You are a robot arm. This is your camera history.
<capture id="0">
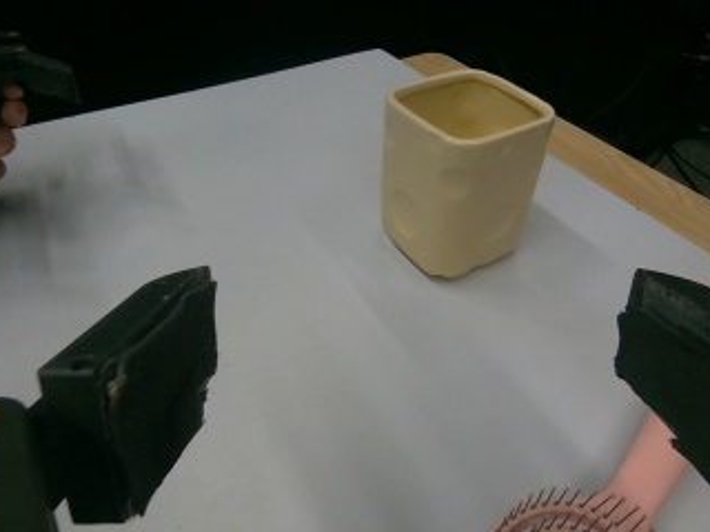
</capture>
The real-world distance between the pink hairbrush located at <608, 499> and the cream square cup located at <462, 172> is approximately 169 mm.
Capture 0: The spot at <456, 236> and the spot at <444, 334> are 60 mm apart.
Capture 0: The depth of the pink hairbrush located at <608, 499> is 200 mm.
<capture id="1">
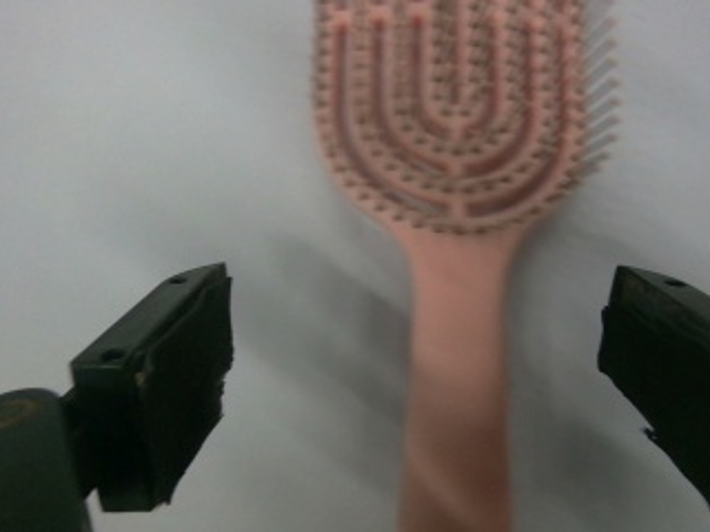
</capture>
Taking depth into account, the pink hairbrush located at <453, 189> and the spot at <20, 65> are 126 mm apart.
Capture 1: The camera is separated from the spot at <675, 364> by 76 mm.
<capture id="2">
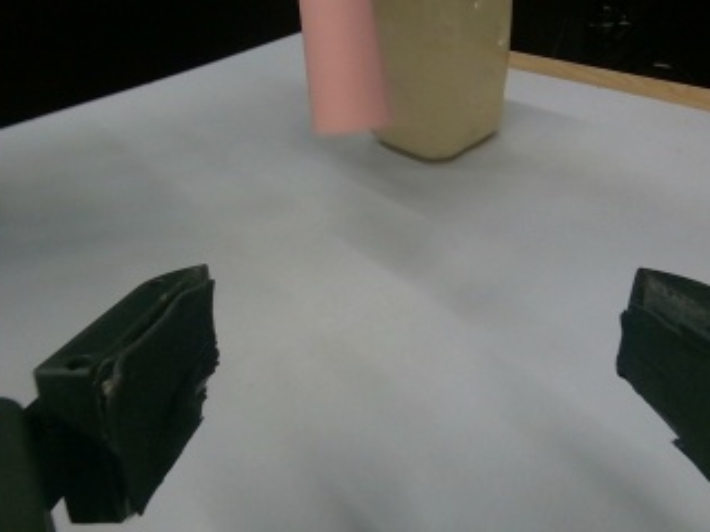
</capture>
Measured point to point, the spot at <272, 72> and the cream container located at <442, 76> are 288 mm apart.
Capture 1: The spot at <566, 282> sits 131 mm from the camera.
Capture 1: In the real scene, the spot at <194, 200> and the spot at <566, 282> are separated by 106 mm, point to point.
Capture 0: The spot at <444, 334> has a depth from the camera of 296 mm.
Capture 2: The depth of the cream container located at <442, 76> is 294 mm.
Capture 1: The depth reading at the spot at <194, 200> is 135 mm.
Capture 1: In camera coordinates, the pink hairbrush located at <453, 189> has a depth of 116 mm.
